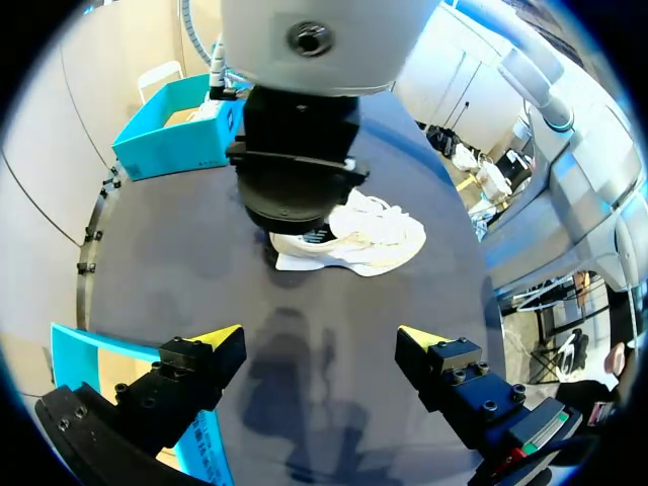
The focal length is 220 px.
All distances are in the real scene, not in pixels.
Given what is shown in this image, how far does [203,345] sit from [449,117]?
2.82 metres

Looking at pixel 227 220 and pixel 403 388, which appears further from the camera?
pixel 227 220

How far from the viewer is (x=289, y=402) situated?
26.9 centimetres

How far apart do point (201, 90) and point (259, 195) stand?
0.75m

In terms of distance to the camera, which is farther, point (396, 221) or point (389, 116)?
point (389, 116)

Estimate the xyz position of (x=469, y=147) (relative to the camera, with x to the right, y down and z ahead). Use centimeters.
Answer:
(196.1, -134.0, 211.4)

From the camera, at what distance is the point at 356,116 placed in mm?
105

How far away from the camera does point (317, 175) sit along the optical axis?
13.0 centimetres

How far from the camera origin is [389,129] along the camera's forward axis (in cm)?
62.4

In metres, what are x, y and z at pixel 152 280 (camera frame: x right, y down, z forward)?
(-0.322, 0.062, 0.310)

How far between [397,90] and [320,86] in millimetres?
2407

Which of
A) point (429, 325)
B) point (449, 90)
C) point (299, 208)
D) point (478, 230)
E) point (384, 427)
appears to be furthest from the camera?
point (449, 90)

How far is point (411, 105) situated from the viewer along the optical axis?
1.83 meters

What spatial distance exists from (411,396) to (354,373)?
12.5cm

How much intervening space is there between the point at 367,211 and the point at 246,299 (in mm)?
239

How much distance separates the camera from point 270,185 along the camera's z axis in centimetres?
12.2

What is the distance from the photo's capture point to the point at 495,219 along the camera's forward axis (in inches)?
40.73

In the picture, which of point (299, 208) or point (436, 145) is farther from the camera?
point (436, 145)

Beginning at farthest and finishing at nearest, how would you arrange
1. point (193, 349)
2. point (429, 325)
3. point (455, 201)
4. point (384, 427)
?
point (455, 201) > point (429, 325) > point (384, 427) > point (193, 349)

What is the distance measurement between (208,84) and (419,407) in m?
1.04

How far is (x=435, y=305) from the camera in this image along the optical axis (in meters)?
0.38

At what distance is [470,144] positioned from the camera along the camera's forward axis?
2081mm

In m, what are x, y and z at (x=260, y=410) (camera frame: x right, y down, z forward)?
(-0.096, 0.255, 0.255)
